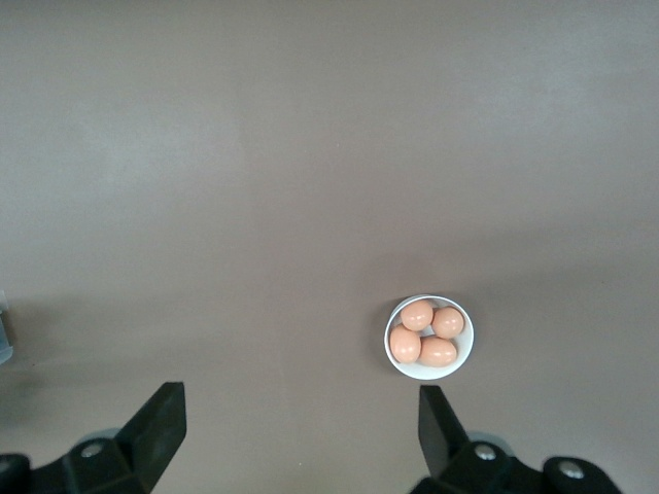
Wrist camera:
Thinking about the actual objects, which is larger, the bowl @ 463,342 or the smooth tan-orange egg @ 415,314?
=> bowl
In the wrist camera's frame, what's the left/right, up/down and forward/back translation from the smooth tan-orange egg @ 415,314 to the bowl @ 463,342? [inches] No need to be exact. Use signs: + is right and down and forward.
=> +3, +2, +1
